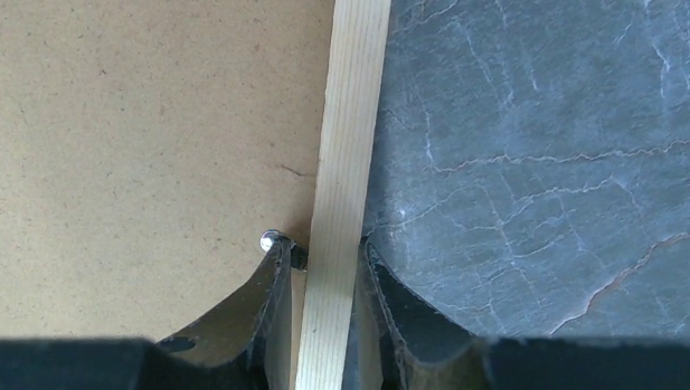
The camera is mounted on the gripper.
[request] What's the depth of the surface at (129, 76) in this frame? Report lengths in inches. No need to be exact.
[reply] around 6 in
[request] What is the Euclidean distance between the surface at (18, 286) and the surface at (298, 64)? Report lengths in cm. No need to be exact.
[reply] around 12 cm
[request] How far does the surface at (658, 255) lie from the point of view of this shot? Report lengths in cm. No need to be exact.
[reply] around 17 cm
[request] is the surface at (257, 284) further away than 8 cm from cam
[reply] yes
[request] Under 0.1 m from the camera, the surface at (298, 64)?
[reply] no
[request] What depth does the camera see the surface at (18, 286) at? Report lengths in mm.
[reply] around 157 mm
